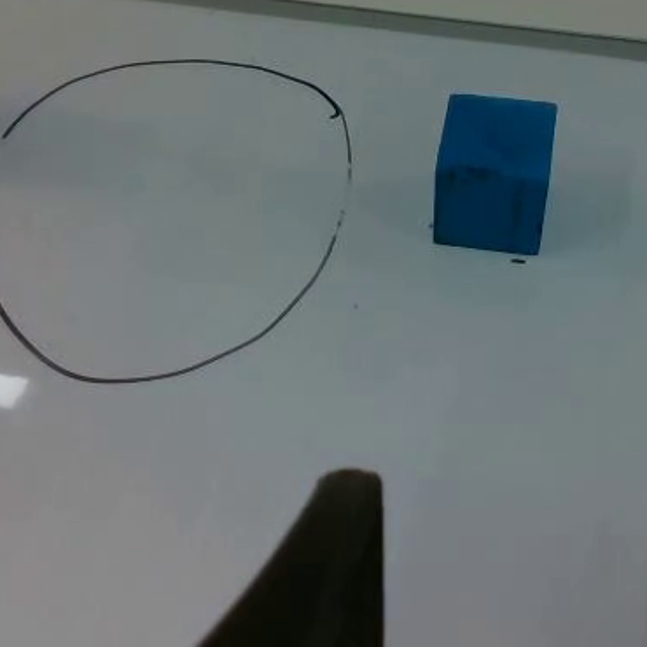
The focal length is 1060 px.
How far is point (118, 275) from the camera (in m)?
0.479
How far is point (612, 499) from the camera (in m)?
0.404
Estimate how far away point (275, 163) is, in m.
0.523
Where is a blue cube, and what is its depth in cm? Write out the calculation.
Position in the image: (495, 173)
Edge pixels: (482, 249), (502, 98)
Size in the image = √((502 − 482)² + (249 − 98)²) = 152 px
Real size ≈ 6.8 cm
Depth = focal length × real size / size in the image = 1060 × 6.8 / 152 = 47.4 cm
